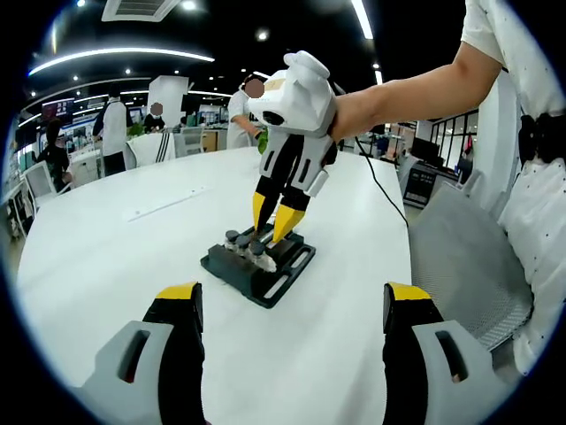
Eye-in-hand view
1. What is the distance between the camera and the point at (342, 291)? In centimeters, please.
24.7cm
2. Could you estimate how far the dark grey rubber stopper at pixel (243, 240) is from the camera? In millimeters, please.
237mm
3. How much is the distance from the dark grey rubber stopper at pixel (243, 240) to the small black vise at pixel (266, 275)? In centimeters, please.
5.6cm
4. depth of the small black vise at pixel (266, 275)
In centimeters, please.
23.4cm
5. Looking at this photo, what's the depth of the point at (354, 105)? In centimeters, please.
18.4cm
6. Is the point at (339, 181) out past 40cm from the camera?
Yes
